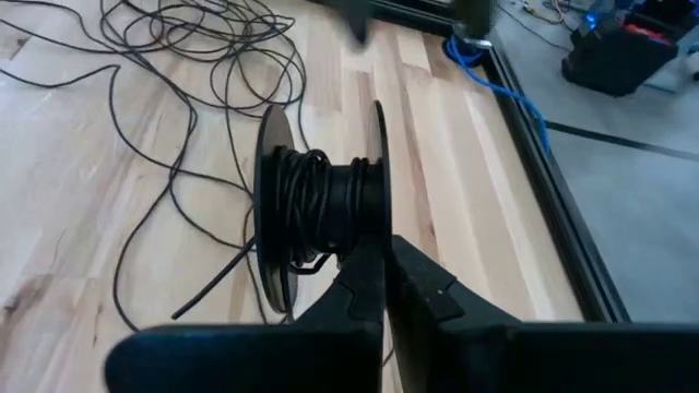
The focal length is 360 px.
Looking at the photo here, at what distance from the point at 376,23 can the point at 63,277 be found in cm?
49.0

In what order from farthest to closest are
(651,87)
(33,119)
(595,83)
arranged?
(651,87), (595,83), (33,119)

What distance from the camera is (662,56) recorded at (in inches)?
87.52

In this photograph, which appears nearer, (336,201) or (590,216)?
(336,201)

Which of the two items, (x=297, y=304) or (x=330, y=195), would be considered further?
(x=297, y=304)

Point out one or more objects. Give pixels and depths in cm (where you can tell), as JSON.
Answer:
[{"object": "slack strand", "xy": [213, 281]}, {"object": "black two-flanged spool", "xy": [322, 197], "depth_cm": 11.4}]

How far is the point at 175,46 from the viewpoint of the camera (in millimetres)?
378

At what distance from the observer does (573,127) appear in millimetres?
2090

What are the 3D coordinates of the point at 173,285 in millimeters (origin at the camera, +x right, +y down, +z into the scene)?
(-123, 65, 246)

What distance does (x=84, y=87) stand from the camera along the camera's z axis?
31.8cm

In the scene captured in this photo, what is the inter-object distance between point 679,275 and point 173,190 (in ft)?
7.167

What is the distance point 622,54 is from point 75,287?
2.953m

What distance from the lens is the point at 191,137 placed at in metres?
0.321

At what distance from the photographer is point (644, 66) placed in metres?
2.283

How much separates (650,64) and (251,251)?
3.000m

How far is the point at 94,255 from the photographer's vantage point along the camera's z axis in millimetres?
242

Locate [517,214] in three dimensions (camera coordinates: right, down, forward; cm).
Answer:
(18.3, 2.2, 37.8)

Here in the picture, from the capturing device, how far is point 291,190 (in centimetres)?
11.3
